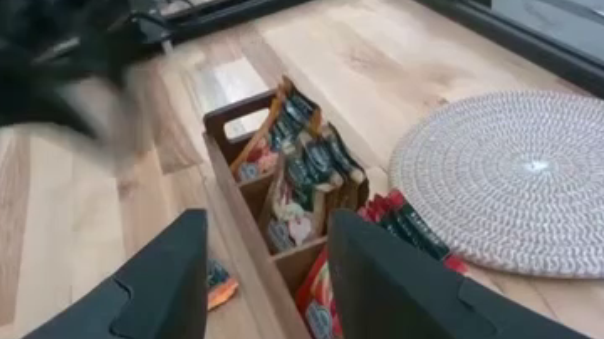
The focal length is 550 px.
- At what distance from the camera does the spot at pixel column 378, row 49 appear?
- Roughly 0.607 m
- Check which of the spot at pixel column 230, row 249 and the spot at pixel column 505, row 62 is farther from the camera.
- The spot at pixel column 505, row 62
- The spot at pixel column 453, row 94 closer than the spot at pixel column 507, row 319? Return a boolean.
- False
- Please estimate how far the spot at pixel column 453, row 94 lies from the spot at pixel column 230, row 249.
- Roughly 0.253 m
